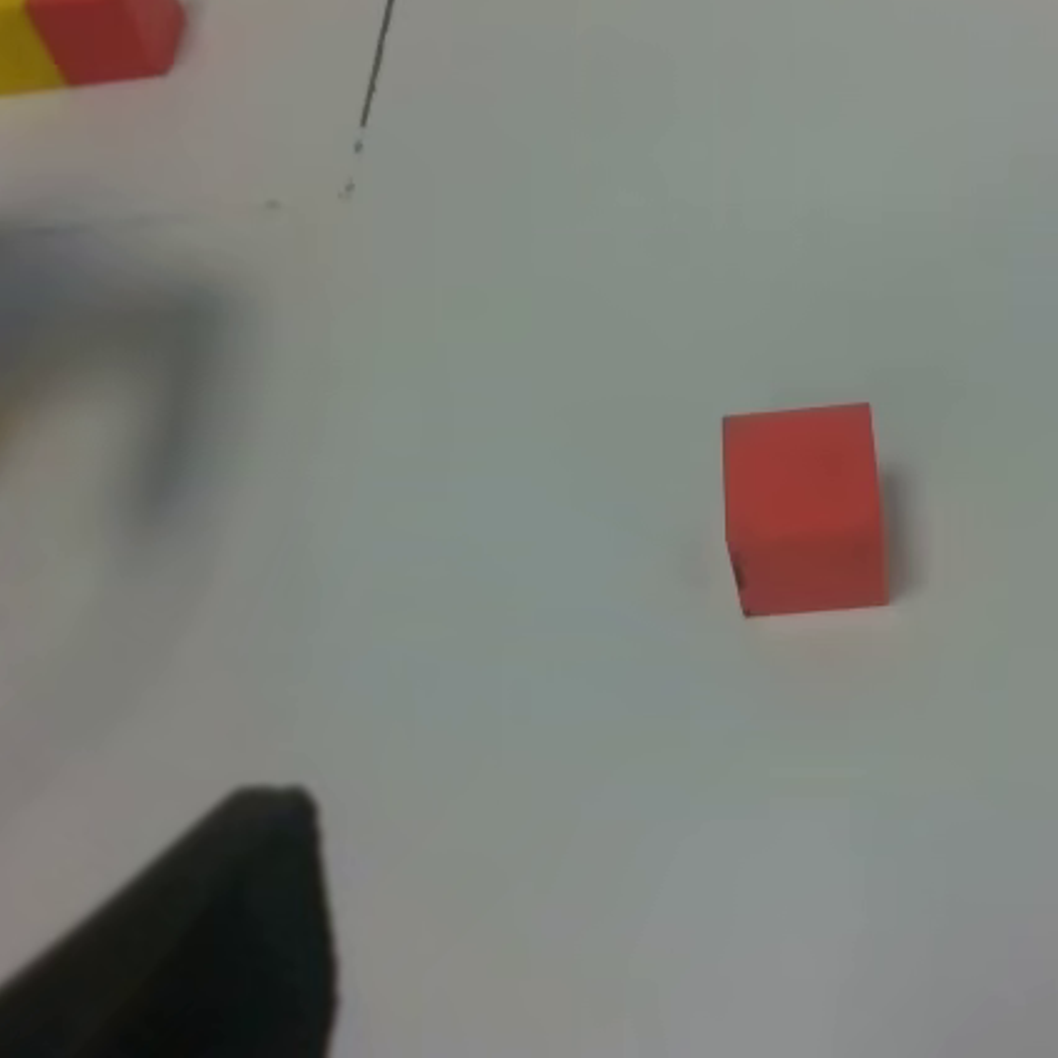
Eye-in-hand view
So how far away from us is the red cube at x=803, y=512 in this picture (centimetres)? Leave out the unit.
36.7
width of the red cube at x=803, y=512 (centimetres)? Leave out the unit.
3.7
